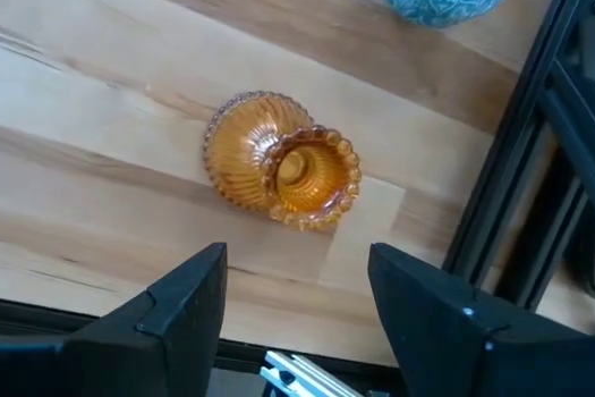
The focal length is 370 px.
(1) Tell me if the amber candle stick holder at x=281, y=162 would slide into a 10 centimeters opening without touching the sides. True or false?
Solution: true
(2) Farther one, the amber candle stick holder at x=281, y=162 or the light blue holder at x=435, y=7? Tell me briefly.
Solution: The light blue holder is deeper.
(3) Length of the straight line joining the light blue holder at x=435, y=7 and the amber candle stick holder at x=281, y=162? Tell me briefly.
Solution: Straight line: 12.7 centimeters.
